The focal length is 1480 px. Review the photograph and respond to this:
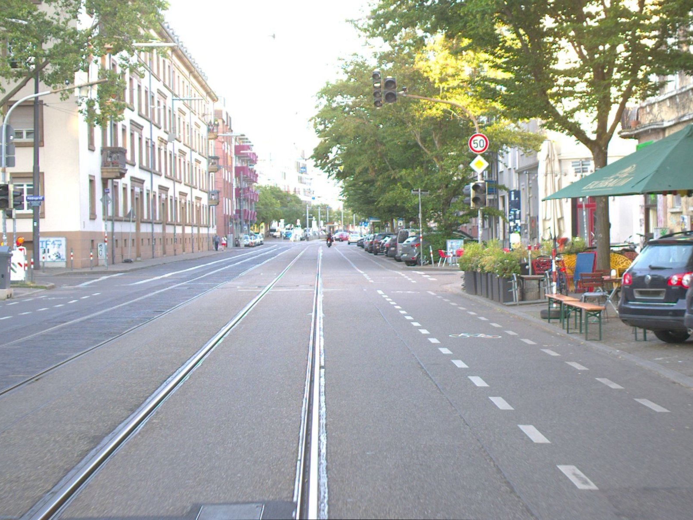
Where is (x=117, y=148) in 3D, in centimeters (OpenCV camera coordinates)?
(-1127, -545, 7280)

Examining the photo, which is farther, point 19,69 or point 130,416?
point 19,69

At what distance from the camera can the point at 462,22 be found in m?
32.0

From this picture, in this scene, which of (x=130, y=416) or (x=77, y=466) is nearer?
(x=77, y=466)

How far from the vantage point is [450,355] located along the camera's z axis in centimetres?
1891

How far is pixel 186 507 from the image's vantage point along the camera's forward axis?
8.34 meters

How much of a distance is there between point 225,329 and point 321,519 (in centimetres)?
1610

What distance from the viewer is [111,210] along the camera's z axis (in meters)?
71.6

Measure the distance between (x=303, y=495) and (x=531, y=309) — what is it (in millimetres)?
21342

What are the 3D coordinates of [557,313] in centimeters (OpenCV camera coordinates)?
(381, 97, 2679)

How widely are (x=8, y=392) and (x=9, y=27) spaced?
177 ft

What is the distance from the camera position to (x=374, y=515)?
8.21 m

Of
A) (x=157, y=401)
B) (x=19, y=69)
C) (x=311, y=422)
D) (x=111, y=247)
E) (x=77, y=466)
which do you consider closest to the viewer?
(x=77, y=466)

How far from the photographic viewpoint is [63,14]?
217 ft

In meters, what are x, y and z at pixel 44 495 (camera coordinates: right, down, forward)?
(-1.80, 1.39, 8.84)

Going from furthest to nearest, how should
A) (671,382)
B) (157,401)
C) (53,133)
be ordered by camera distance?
(53,133), (671,382), (157,401)

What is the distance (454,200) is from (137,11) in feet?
56.6

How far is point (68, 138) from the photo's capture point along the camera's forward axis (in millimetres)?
66290

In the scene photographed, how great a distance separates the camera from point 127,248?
250 feet

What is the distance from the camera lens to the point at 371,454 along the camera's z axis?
10437 mm

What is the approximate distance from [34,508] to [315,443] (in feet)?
10.4

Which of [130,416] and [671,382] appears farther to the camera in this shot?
[671,382]

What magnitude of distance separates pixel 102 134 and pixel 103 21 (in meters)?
5.44
